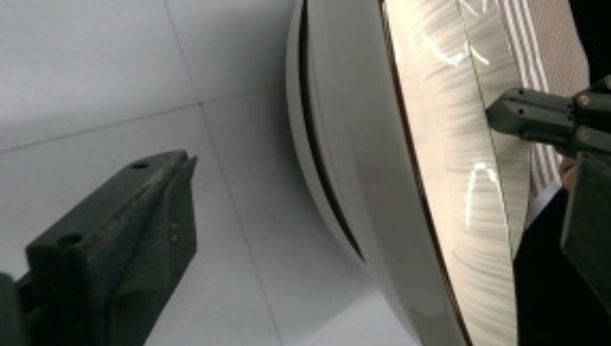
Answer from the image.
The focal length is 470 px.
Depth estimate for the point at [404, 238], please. Its depth is about 0.090 m.
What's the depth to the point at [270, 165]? Estimated at 0.183 m.
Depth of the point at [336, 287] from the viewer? 0.200 m, roughly.
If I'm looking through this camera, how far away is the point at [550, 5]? Its depth is about 0.457 m.
